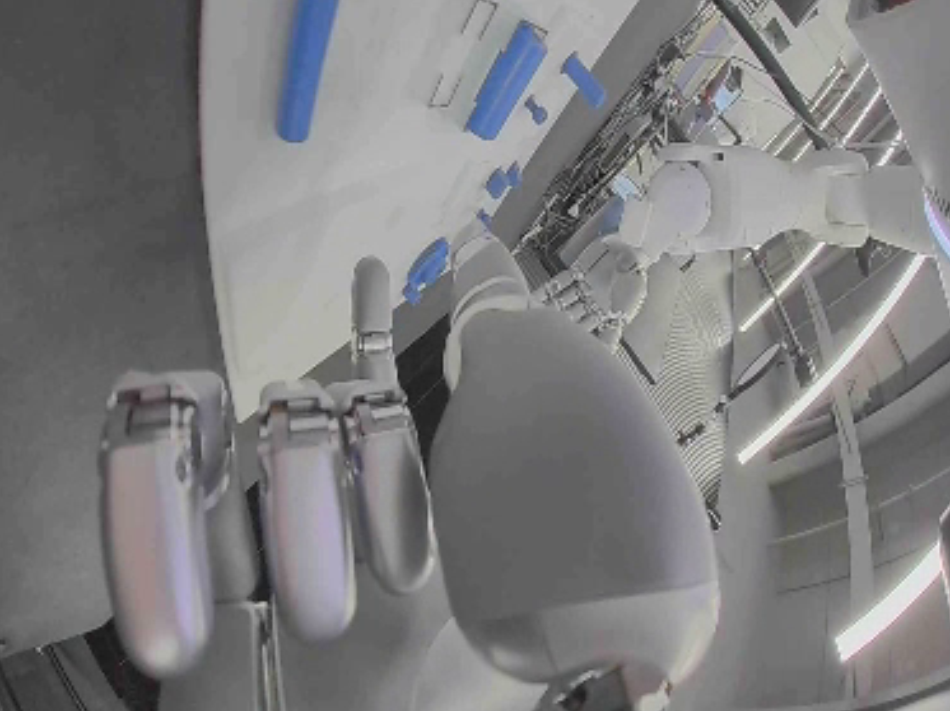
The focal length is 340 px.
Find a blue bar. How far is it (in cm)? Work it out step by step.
Location: (523, 57)
Edge pixels: (475, 134), (535, 33)
Size in the image = sqrt((535 - 475)**2 + (134 - 33)**2) = 117 px
Physical size ~ 6.3 cm
Depth = focal length * physical size / size in the image = 340 * 6.3 / 117 = 18.3 cm
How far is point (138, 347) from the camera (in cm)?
14.3
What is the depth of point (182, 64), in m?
0.078
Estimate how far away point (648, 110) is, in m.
0.650
